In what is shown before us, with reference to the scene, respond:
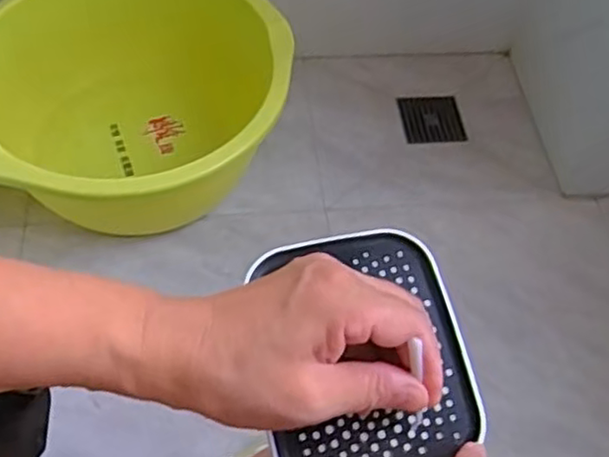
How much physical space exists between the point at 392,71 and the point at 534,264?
1.330 ft

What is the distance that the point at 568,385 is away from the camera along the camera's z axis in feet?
2.737

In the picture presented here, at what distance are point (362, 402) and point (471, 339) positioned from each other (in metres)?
0.611

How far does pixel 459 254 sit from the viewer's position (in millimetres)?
928

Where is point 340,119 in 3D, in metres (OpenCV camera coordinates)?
(0.055, -0.171, 1.060)

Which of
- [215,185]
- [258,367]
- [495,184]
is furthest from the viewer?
[495,184]

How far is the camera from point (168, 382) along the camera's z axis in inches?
10.02

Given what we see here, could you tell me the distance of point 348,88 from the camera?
109.6 centimetres

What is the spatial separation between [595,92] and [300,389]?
82.3 cm

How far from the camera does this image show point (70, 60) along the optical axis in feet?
3.268

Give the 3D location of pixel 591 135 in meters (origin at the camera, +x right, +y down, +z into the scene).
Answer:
(0.403, -0.131, 0.949)

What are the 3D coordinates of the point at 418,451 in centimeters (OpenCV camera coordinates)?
(5.1, 9.9, 30.3)

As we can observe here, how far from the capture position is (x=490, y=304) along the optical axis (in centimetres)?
88.4

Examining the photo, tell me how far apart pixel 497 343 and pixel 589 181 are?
1.020 feet

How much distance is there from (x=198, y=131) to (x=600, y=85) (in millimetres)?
590

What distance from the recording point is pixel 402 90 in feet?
3.630

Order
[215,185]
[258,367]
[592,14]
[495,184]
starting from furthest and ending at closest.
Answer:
1. [495,184]
2. [592,14]
3. [215,185]
4. [258,367]

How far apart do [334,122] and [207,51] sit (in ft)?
0.720

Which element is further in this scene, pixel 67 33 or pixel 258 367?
pixel 67 33

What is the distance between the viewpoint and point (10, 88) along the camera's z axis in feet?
3.268

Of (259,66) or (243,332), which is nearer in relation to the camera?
(243,332)

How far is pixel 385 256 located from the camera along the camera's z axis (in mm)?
342

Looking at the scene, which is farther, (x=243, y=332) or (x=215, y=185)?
(x=215, y=185)
